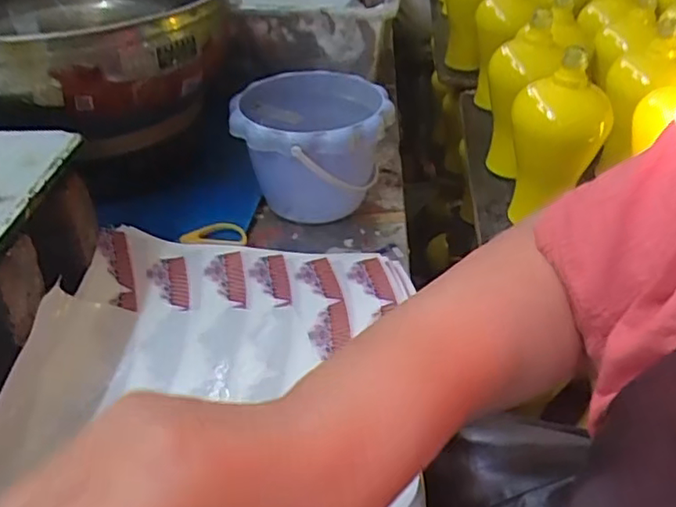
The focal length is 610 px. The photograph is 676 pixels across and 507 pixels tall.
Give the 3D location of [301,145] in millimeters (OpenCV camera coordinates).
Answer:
(-32, -95, 531)

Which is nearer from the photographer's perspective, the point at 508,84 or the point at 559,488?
the point at 559,488

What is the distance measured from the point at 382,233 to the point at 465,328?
13.63 inches

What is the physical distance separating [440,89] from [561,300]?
3.755 feet

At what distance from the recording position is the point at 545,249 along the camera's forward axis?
1.052 feet

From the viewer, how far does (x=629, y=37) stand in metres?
0.82

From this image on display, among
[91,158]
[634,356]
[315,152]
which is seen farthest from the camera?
[91,158]

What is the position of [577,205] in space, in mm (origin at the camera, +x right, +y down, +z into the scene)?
(123, -25, 312)

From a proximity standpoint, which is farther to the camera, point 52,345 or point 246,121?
point 246,121

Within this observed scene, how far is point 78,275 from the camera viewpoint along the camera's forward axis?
1.533 ft

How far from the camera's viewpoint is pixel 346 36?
32.05 inches

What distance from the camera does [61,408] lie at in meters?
0.42

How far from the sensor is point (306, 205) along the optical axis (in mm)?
613

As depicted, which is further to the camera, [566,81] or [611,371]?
[566,81]

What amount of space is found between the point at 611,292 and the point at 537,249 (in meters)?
0.05

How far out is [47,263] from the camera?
1.428 feet

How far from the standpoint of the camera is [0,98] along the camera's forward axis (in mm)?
508

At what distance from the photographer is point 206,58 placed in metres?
0.56

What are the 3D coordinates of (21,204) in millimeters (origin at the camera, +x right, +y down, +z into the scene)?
(-213, -33, 409)

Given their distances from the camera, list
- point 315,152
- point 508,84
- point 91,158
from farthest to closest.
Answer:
1. point 508,84
2. point 91,158
3. point 315,152

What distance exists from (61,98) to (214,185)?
0.693ft

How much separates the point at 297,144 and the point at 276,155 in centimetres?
2.8

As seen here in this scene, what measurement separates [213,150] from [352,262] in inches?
8.07
